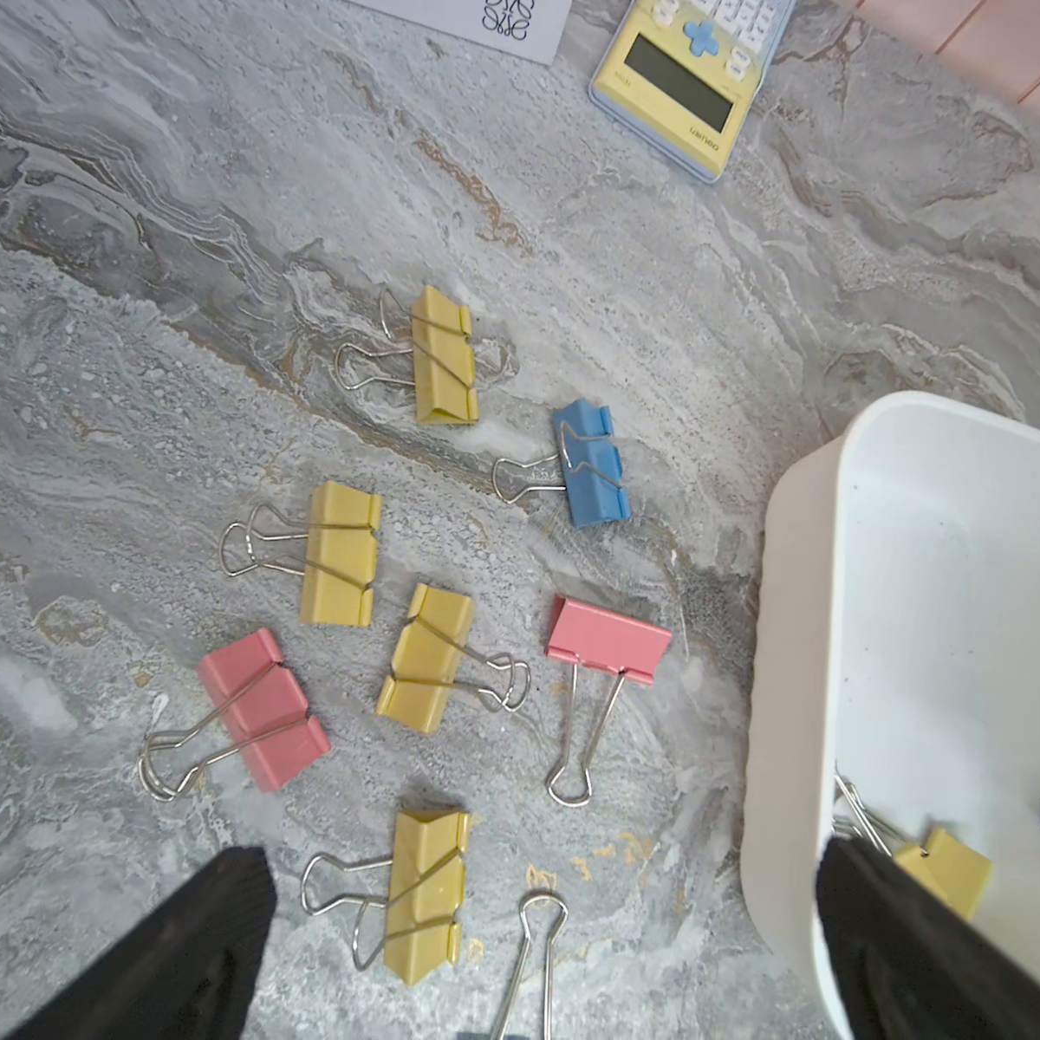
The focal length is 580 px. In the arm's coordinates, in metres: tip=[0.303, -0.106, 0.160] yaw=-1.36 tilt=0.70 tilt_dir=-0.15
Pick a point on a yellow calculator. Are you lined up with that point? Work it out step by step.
Yellow calculator: at (682, 80)
Where the gripper would land if lowered vertically: (441, 732)
Gap right in the picture: about 0.113 m
Gap up in the picture: about 0.297 m
Picture right, in the arm's axes = (cos(yaw), sin(yaw)) = (cos(-1.36), sin(-1.36)) = (0.209, -0.978)
Picture up, in the arm's axes = (-sin(yaw), cos(yaw)) = (0.978, 0.209)
Move = gap right * picture right + gap up * picture up = 0.113 * (0.209, -0.978) + 0.297 * (0.978, 0.209) = (0.314, -0.048) m
Goal = tip + move = (0.303, -0.106) + (0.314, -0.048) = (0.617, -0.154) m
Length of the move = sqrt(0.314^2 + (-0.048)^2) = 0.318 m
Lined up (within 0.02 m)? 0.318 >= 0.02, so no
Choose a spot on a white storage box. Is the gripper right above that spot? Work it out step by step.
White storage box: at (790, 647)
Where the gripper would land if lowered vertically: (441, 732)
Gap right in the picture: about 0.137 m
Gap up in the picture: about 0.030 m
Picture right, in the arm's axes = (cos(yaw), sin(yaw)) = (cos(-1.36), sin(-1.36)) = (0.209, -0.978)
Picture up, in the arm's axes = (-sin(yaw), cos(yaw)) = (0.978, 0.209)
Move = gap right * picture right + gap up * picture up = 0.137 * (0.209, -0.978) + 0.030 * (0.978, 0.209) = (0.058, -0.128) m
Goal = tip + move = (0.303, -0.106) + (0.058, -0.128) = (0.361, -0.234) m
Length of the move = sqrt(0.058^2 + (-0.128)^2) = 0.141 m
Lined up (within 0.02 m)? 0.141 >= 0.02, so no
